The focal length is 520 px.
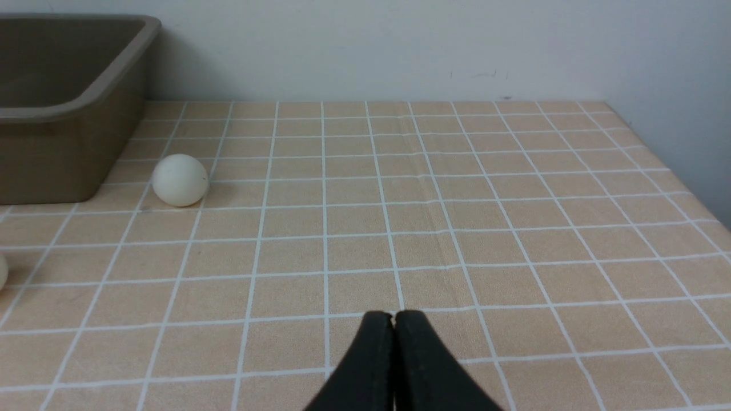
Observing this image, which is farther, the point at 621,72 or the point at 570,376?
the point at 621,72

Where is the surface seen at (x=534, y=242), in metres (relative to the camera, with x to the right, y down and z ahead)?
(0.116, 0.020, 0.382)

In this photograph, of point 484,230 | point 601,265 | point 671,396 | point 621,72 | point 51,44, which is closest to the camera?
point 671,396

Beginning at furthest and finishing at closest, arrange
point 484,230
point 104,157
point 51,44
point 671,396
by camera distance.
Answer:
point 51,44 → point 104,157 → point 484,230 → point 671,396

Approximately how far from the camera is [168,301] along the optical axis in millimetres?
332

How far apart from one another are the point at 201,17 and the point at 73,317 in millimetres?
325

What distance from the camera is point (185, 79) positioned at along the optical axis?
55.5 cm

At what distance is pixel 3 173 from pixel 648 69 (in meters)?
0.604

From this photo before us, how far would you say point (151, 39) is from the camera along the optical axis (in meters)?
0.457

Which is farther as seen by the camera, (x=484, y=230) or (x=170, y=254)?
(x=484, y=230)

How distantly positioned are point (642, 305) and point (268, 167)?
0.312 meters

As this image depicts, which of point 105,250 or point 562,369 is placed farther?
point 105,250

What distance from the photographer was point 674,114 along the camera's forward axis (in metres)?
0.587

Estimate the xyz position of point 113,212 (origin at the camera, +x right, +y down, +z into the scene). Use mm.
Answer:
(-204, -2, 405)

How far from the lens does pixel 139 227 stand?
39.1 cm

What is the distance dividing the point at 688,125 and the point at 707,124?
2.2 cm

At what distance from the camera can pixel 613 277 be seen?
0.354 m

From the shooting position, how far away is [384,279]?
0.349 m

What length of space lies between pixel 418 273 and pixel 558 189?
0.160 m

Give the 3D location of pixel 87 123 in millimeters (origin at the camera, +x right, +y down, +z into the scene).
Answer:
(-202, -64, 364)

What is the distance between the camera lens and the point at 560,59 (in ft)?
1.795

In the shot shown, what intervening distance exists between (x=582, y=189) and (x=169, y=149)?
370 mm

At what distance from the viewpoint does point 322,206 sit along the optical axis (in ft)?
1.364
